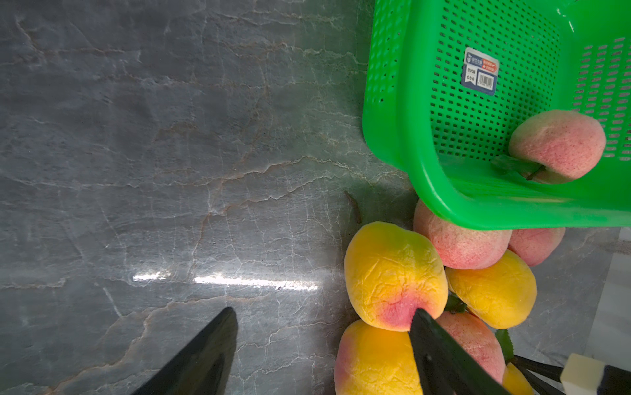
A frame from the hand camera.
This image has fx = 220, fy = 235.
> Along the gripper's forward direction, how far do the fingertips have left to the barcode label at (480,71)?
~20.0 centimetres.
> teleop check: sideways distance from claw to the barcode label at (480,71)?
17.0 centimetres to the right.
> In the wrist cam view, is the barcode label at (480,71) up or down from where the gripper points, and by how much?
9.2 centimetres up.
